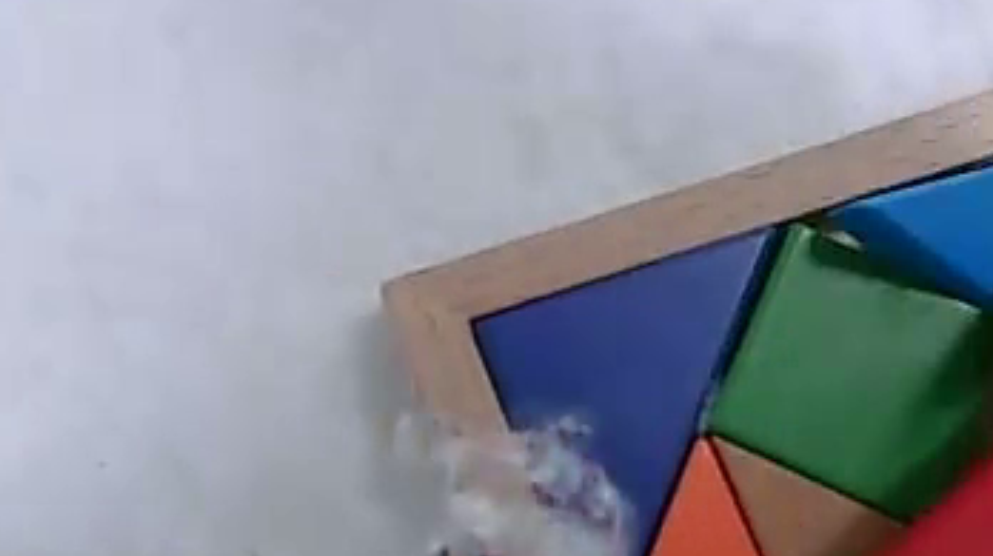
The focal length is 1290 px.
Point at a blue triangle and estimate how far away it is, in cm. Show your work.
Pixel: (965, 232)
Edge pixels: (954, 173), (986, 304)
Span in pixels = √((986 - 954)² + (304 - 173)²) = 135 px
Real span ≈ 2.1 cm
Distance from the camera = focal length × real span / span in pixels = 1290 × 2.1 / 135 = 20.1 cm
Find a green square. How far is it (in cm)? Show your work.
Pixel: (857, 383)
Edge pixels: (749, 324), (985, 433)
Span in pixels = √((985 - 749)² + (433 - 324)²) = 260 px
Real span ≈ 3.6 cm
Distance from the camera = focal length × real span / span in pixels = 1290 × 3.6 / 260 = 17.9 cm
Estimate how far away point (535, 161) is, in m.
0.197
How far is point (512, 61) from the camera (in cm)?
20.2
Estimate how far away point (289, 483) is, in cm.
17.8
